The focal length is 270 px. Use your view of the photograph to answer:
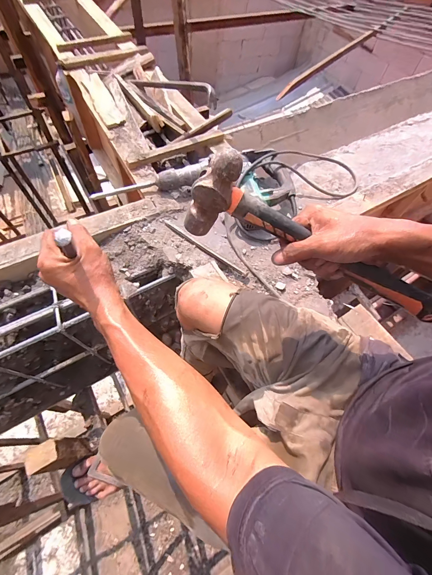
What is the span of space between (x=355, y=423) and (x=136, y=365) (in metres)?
0.29

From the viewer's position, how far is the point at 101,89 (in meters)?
0.98

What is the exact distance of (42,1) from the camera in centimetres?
145.6

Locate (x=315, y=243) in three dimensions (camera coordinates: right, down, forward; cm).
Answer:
(11.2, -5.0, 30.2)

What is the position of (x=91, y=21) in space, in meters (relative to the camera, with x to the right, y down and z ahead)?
(-0.653, -1.397, 1.407)

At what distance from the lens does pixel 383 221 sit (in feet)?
0.98

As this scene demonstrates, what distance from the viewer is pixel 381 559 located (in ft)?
0.51

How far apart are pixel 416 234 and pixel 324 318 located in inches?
9.56

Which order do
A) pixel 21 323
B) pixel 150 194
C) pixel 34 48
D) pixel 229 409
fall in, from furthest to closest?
pixel 34 48 → pixel 150 194 → pixel 21 323 → pixel 229 409

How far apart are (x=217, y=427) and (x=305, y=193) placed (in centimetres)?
74.5

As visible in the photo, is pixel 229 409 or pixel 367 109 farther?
pixel 367 109

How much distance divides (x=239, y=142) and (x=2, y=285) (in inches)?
35.96

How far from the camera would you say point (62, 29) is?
138.0 centimetres

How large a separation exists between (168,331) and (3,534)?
1.79 meters

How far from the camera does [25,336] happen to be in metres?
0.67

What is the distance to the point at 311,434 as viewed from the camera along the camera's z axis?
37.7 centimetres

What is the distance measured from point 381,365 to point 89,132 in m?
1.57

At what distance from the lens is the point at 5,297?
63.1cm

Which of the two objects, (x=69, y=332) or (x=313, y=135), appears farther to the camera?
(x=313, y=135)

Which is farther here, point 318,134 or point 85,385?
point 318,134

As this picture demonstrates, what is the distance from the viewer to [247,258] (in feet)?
2.25

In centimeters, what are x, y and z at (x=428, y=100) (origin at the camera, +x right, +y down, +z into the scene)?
(107.5, -95.1, 135.8)

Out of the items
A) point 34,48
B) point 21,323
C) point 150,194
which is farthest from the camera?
point 34,48
